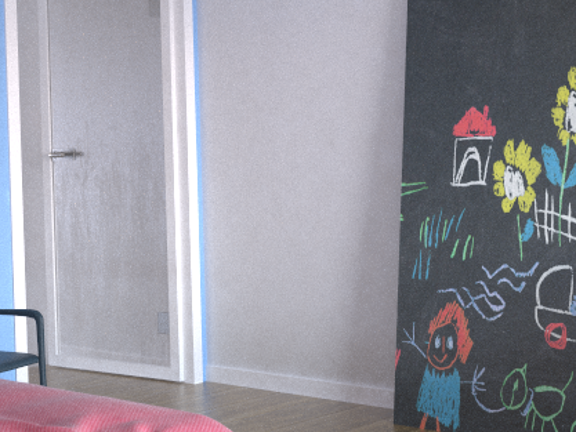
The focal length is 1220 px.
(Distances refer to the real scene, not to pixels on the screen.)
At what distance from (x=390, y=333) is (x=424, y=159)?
788mm

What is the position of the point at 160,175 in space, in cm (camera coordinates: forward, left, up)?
(581, 60, 19)

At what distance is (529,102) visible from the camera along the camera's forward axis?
444cm

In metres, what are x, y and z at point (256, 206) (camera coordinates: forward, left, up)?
(5.56, 0.14, 0.05)

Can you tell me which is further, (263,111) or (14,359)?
(263,111)

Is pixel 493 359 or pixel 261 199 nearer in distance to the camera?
pixel 493 359

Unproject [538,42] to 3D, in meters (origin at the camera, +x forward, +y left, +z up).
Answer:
(4.42, -0.91, 0.64)

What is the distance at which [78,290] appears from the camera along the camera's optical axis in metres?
6.22

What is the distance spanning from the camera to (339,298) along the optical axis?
17.2 feet

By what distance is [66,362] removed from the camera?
248 inches

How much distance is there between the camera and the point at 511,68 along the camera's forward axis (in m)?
4.49

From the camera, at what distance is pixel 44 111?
6286 millimetres

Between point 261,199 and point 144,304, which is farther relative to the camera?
point 144,304

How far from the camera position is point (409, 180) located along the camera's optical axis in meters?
4.79

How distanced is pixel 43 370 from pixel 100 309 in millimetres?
1498

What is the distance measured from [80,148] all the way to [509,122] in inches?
97.9

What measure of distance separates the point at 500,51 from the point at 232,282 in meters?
1.81

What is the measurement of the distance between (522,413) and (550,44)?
4.38 feet

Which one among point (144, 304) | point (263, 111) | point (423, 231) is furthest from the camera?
point (144, 304)

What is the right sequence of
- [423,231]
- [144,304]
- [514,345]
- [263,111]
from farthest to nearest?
1. [144,304]
2. [263,111]
3. [423,231]
4. [514,345]

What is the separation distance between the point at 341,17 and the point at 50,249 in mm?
2113

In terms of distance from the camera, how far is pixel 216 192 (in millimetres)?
5731

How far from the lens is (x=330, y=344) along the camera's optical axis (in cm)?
530
